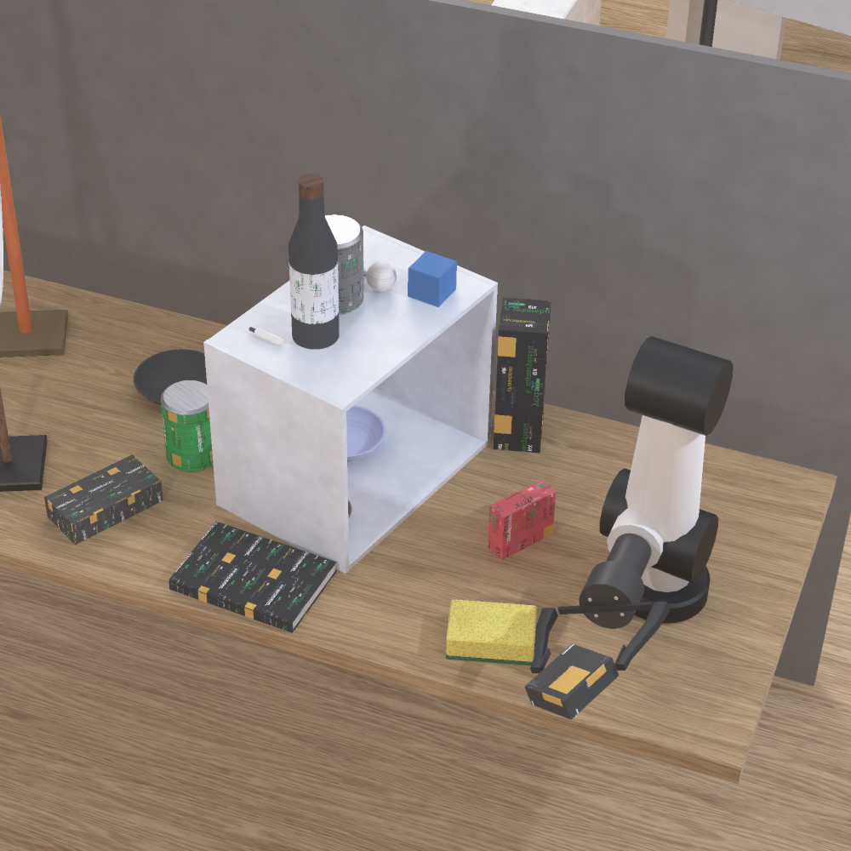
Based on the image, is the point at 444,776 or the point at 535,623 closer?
the point at 535,623

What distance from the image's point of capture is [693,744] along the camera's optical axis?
7.422 ft

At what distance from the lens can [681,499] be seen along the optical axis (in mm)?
2291

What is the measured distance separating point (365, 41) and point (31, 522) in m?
0.885

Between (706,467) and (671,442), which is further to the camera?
(706,467)

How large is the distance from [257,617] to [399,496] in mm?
290

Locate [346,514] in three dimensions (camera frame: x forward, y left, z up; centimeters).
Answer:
(241.4, 10.0, -11.3)

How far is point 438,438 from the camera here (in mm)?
2676

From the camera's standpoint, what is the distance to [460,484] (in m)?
2.613

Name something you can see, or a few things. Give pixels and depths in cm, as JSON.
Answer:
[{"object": "bottle", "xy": [313, 271], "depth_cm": 231.3}, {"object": "box", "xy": [104, 499], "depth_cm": 252.6}]

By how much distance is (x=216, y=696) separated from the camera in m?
3.287

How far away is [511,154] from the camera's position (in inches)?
113.28

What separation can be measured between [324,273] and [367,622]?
1.467 ft

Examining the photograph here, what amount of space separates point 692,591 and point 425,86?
0.914 metres

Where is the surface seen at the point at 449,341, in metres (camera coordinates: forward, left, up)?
(2.611, -0.033, 0.115)

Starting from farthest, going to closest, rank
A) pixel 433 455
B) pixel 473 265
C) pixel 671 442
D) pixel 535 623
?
pixel 473 265
pixel 433 455
pixel 535 623
pixel 671 442

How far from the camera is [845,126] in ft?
8.685

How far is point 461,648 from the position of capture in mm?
2346
